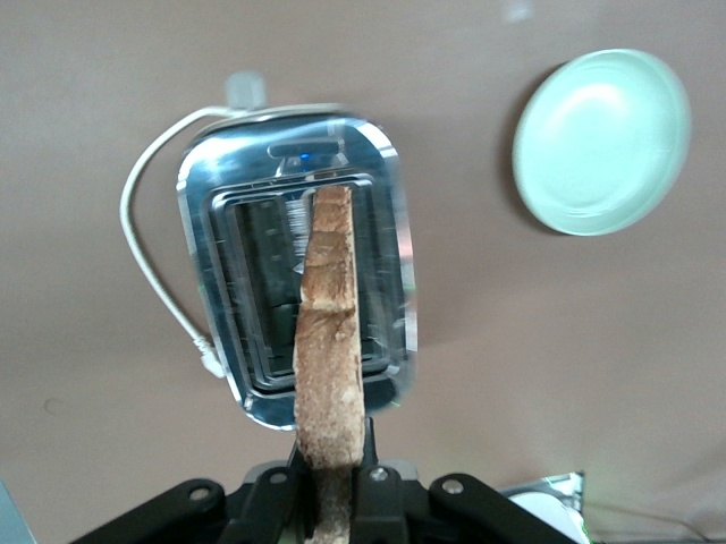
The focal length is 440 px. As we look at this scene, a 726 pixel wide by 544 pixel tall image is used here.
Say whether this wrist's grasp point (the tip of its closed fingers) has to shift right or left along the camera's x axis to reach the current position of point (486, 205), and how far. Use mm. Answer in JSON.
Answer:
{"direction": "right", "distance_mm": 148}

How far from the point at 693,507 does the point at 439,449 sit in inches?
18.92

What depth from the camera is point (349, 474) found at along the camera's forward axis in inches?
4.73

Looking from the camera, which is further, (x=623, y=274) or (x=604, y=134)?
(x=623, y=274)

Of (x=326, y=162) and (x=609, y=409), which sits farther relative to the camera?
(x=609, y=409)

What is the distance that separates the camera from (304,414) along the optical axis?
0.118 m

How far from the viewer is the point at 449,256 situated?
523mm

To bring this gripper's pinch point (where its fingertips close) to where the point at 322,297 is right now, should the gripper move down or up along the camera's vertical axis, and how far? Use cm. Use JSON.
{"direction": "up", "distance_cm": 5.6}

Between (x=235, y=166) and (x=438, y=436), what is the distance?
47.8 cm

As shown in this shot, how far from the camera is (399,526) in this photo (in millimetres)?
90

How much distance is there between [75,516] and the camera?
575 millimetres

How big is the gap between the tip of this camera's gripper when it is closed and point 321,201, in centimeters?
9.6

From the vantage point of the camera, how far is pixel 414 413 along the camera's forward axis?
59.2 cm

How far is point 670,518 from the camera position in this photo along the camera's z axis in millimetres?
735

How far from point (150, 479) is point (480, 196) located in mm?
552

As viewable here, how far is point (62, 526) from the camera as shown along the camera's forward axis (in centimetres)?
57.8

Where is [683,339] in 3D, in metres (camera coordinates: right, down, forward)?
(0.445, 0.088, 0.611)

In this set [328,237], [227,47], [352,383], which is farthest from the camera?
[227,47]

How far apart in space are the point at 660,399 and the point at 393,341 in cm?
52.5

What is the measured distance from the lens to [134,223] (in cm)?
46.1

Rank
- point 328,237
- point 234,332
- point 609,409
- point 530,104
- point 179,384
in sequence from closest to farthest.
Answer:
point 328,237, point 234,332, point 530,104, point 179,384, point 609,409

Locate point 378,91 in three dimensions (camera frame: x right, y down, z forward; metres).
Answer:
(0.012, -0.192, 0.451)

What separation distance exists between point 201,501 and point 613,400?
2.199ft

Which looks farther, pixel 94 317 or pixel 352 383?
pixel 94 317

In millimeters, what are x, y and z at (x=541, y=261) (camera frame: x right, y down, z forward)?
(216, -19, 542)

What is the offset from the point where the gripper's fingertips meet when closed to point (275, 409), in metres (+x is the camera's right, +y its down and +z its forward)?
(-0.061, 0.042, 0.179)

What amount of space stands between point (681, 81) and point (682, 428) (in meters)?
0.505
